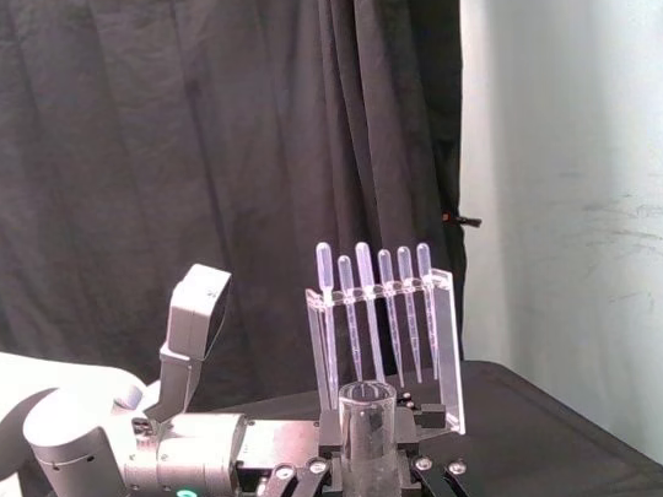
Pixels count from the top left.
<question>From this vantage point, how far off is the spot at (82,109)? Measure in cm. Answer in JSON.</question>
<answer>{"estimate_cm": 114.9}</answer>
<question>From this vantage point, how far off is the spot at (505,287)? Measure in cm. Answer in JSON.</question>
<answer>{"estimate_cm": 124.4}</answer>
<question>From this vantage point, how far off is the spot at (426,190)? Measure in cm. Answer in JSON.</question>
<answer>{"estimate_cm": 89.1}</answer>
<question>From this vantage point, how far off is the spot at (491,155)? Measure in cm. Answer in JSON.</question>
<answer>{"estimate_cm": 121.5}</answer>
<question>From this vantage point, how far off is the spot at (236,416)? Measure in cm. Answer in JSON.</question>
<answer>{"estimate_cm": 34.9}</answer>
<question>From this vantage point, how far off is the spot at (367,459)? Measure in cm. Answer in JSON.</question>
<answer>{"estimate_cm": 14.4}</answer>
